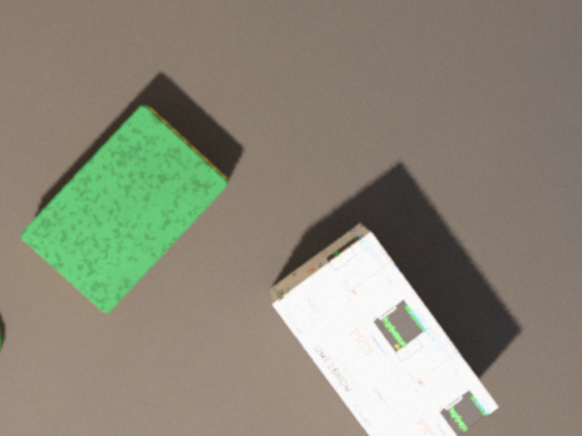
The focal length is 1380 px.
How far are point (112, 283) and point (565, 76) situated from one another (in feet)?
1.032

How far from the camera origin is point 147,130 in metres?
0.830

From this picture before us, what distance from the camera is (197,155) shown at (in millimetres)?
832

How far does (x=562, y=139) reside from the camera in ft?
2.878

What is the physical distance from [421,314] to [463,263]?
0.088 metres

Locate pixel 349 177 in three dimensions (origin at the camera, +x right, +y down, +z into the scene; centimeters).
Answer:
(3.7, -2.6, 87.4)

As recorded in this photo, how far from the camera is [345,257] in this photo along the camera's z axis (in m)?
0.800

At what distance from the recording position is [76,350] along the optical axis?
87.6cm

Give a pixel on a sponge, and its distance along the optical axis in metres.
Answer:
[124,207], 0.832 metres

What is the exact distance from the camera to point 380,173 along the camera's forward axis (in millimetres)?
875

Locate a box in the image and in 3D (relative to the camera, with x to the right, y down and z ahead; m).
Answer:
(381, 350), at (0.053, 0.077, 0.805)

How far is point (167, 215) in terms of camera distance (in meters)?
0.833

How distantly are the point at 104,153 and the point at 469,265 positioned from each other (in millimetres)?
242

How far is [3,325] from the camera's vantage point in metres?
0.873

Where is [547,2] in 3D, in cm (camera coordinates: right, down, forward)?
(16.4, -13.8, 87.1)
